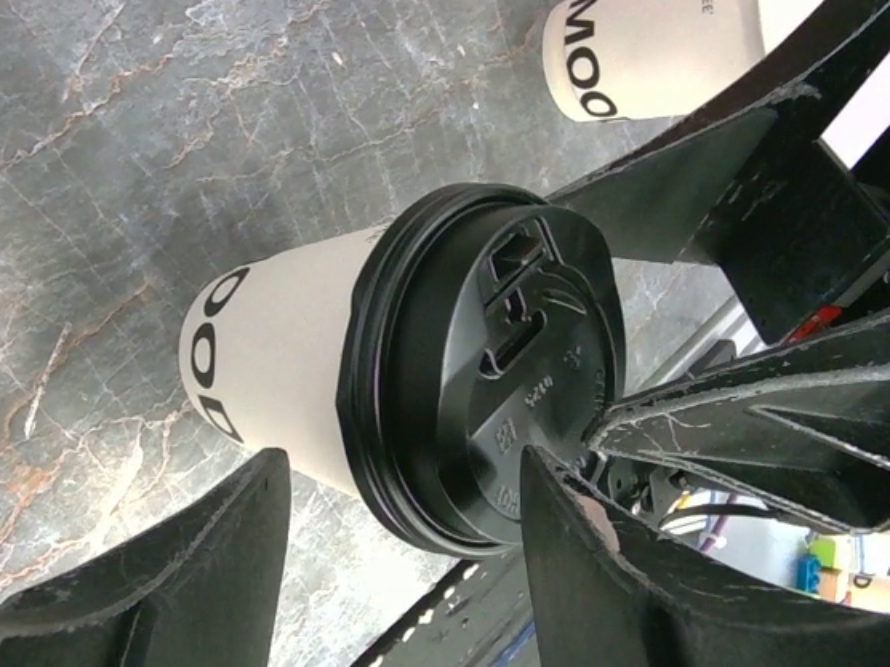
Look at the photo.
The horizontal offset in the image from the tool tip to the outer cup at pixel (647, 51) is 4 inches to the right.
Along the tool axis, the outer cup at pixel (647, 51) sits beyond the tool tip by 9 inches.
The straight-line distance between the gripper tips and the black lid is 1 inch.
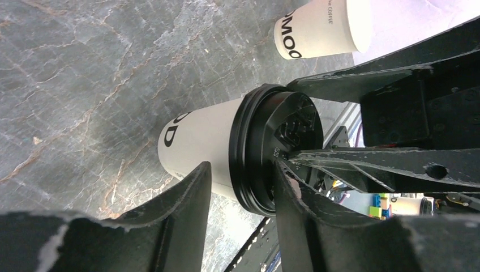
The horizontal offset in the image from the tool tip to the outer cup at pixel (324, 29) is 4 inches to the right.
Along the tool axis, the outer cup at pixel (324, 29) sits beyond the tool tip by 8 inches.
